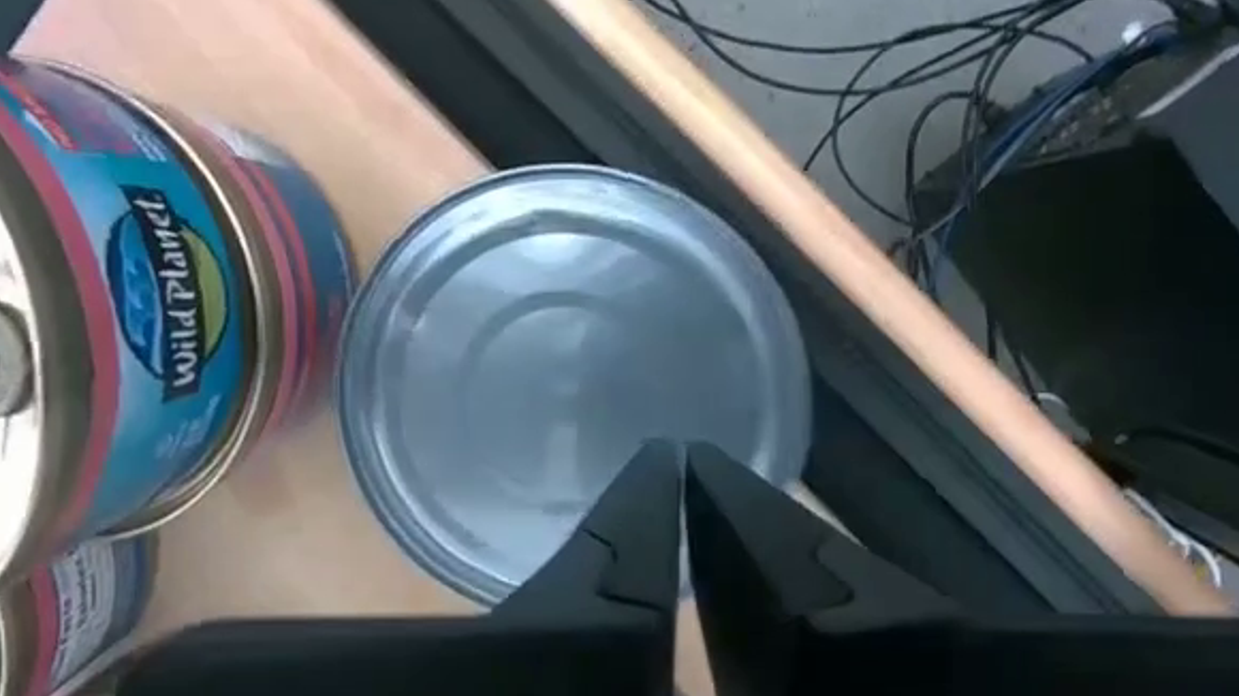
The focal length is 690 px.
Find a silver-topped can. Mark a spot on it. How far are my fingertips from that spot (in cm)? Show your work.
Where the fingertips would meet: pixel (683, 469), depth ≈ 10.9 cm
Silver-topped can: pixel (567, 372), depth ≈ 12.1 cm
Forward = object depth - fingertip depth = 12.1 - 10.9 = 1.2 cm
Right of the fingertips ≈ -1.9 cm
Down from the fingertips ≈ -1.5 cm
Total distance = sqrt(forward^2 + right^2 + down^2) = sqrt(1.2^2 + (-1.9)^2 + (-1.5)^2) = 2.7 cm
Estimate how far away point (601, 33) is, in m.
0.169
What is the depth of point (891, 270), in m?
0.191
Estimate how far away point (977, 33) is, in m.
0.770
